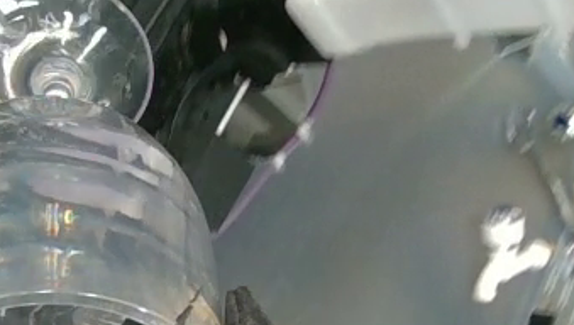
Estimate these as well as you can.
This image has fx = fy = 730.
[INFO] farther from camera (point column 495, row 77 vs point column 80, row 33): Point column 495, row 77.
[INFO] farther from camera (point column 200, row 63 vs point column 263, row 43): Point column 200, row 63.
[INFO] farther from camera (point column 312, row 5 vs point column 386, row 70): Point column 386, row 70.
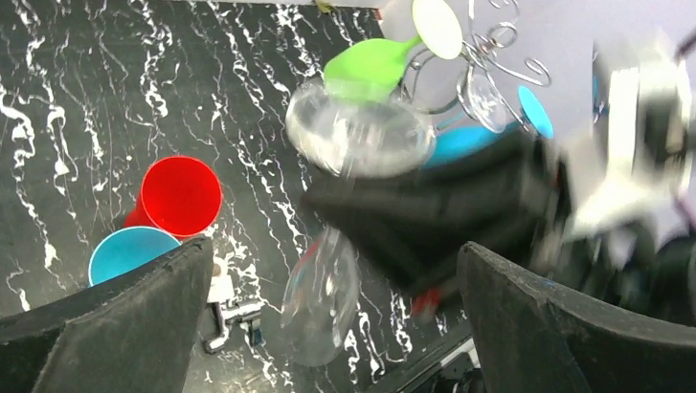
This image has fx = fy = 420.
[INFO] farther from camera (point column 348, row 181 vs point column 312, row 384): Point column 312, row 384.
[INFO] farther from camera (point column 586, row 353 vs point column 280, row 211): Point column 280, row 211.
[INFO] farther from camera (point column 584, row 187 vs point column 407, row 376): Point column 407, row 376.
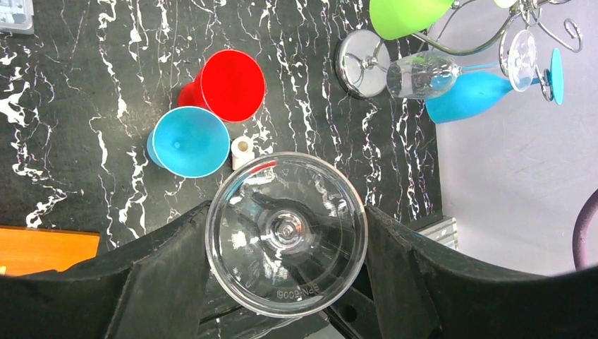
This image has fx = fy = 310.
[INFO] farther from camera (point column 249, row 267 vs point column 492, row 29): Point column 492, row 29.
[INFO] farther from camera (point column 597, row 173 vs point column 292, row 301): Point column 597, row 173.
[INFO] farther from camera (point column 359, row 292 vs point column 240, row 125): Point column 240, row 125.
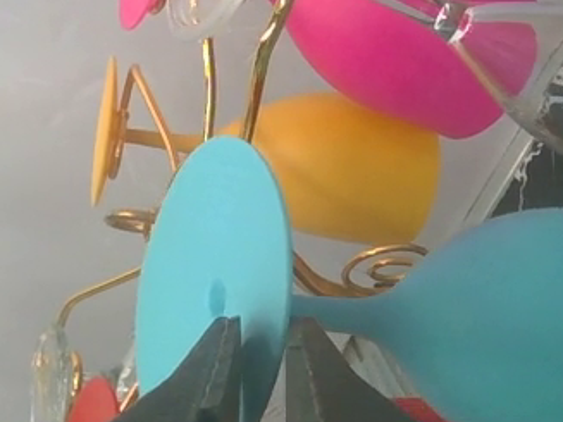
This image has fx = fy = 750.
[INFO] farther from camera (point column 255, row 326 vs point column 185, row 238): Point column 185, row 238.
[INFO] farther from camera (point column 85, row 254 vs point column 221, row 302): Point column 85, row 254.
